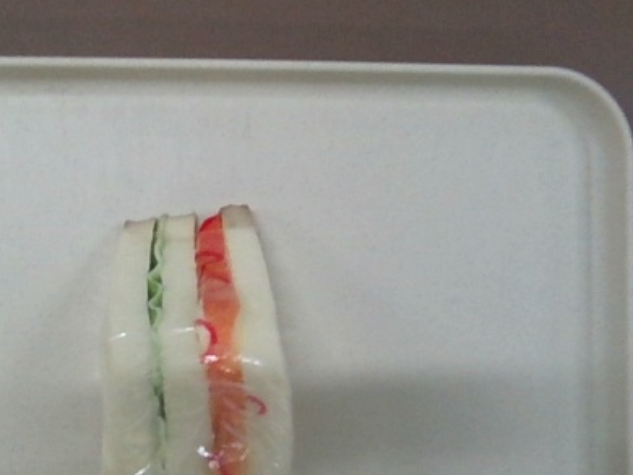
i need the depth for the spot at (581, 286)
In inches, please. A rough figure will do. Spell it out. ten inches
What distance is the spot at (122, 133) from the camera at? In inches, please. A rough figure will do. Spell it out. nine inches
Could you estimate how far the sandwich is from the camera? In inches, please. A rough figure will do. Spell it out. six inches
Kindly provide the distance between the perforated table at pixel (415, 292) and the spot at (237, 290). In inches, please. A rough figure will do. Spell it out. not in this picture
